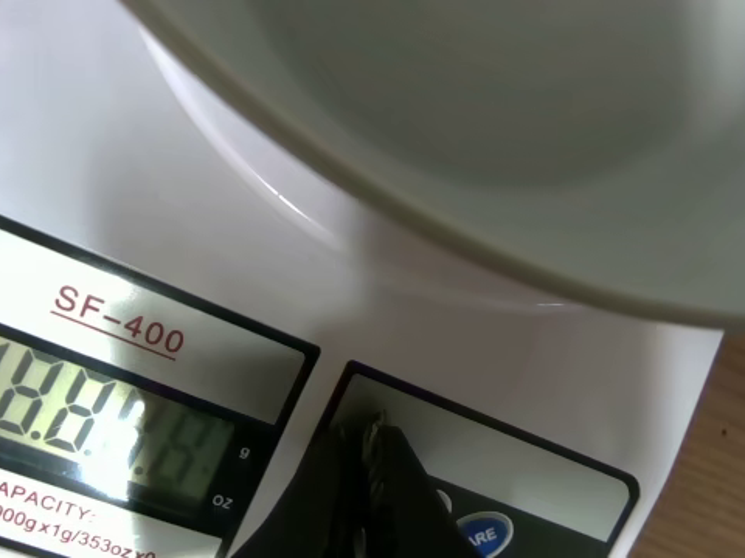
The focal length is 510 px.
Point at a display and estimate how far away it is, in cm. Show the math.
Position in the image: (19, 394)
Opposite edges: (56, 456), (89, 369)
Apparent span = sqrt((89 - 56)**2 + (456 - 369)**2) = 93 px
Physical span ~ 1.7 cm
Depth = focal length * physical span / apparent span = 510 * 1.7 / 93 = 9.3 cm
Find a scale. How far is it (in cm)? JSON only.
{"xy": [146, 304], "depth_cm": 8.6}
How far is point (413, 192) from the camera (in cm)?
8.9
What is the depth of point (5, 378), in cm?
8.5
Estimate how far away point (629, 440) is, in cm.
10.3
